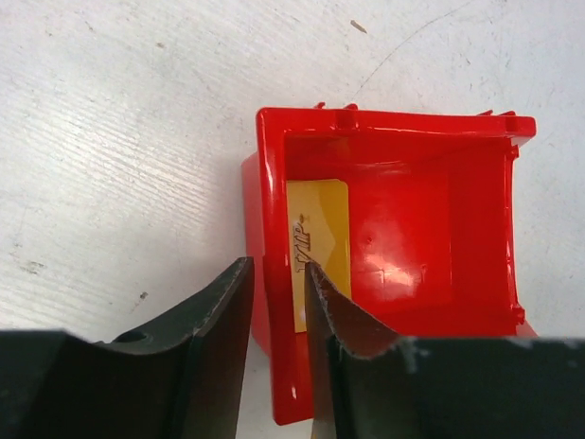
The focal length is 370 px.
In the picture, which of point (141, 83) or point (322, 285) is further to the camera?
point (141, 83)

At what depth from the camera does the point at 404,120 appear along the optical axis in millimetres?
158

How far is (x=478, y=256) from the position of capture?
0.796 ft

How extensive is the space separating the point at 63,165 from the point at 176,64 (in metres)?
0.079

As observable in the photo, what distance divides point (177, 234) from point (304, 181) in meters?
0.077

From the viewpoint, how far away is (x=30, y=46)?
179 mm

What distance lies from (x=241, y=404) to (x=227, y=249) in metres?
0.090

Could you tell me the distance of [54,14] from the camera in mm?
183

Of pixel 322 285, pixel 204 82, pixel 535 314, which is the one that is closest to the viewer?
pixel 322 285

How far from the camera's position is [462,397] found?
0.099 ft

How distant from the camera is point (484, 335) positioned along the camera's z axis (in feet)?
0.701

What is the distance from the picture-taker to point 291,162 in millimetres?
192

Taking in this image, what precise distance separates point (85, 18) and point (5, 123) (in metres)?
0.066

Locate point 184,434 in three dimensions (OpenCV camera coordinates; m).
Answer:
(-0.020, 0.039, 0.066)

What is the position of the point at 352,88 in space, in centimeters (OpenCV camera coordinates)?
(3.8, -8.3, 23.8)

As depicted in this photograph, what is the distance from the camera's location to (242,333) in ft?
0.396

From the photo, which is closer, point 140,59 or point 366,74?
point 140,59

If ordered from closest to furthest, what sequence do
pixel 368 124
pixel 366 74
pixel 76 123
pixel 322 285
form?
pixel 322 285 < pixel 368 124 < pixel 76 123 < pixel 366 74

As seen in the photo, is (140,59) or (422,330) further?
(422,330)

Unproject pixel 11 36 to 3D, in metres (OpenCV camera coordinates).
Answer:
(-0.134, -0.088, 0.177)

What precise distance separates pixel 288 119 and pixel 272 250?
0.049 metres

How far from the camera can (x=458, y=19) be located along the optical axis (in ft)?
0.880

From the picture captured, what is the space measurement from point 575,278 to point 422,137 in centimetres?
23.9
